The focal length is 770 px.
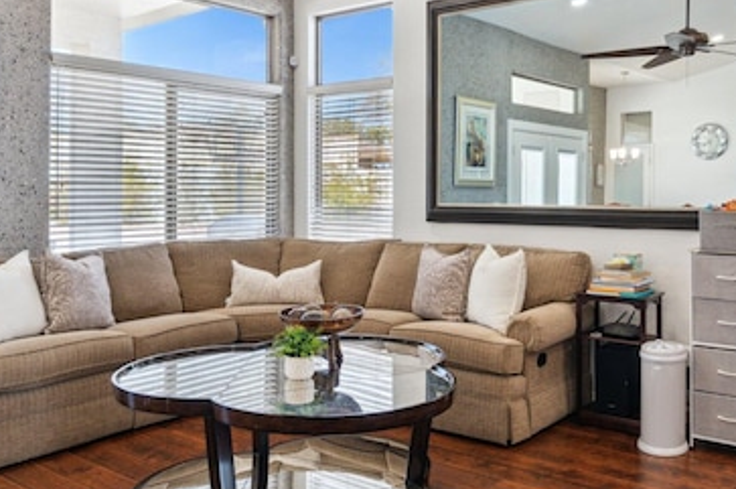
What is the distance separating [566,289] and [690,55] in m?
1.46

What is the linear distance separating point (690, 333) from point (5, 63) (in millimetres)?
4117

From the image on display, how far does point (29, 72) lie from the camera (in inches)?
182

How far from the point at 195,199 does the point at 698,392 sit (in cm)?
357

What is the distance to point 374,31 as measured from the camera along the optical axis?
18.6 ft

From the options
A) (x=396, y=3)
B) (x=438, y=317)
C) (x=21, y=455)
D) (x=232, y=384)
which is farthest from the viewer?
(x=396, y=3)

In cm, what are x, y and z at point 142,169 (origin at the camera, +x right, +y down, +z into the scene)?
(-150, -51, 527)

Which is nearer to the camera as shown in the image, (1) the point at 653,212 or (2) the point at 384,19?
(1) the point at 653,212

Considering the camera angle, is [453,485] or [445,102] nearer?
[453,485]

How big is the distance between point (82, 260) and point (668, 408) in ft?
10.5

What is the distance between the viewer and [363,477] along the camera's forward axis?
3278 mm

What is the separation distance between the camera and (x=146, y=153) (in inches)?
208

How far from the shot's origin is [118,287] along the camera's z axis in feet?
15.3

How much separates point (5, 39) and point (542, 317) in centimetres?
340

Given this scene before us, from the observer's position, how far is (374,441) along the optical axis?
3.72m

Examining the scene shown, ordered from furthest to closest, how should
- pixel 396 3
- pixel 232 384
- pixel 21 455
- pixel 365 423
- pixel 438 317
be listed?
1. pixel 396 3
2. pixel 438 317
3. pixel 21 455
4. pixel 232 384
5. pixel 365 423

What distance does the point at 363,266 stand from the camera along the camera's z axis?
523 centimetres

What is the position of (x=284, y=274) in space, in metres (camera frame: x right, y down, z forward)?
(-0.55, 0.20, 5.20)

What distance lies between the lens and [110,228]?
5.12 meters

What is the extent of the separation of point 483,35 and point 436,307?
1832mm

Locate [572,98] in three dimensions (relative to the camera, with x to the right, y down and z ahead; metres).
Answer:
(1.23, -0.88, 4.50)

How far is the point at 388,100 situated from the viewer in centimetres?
557
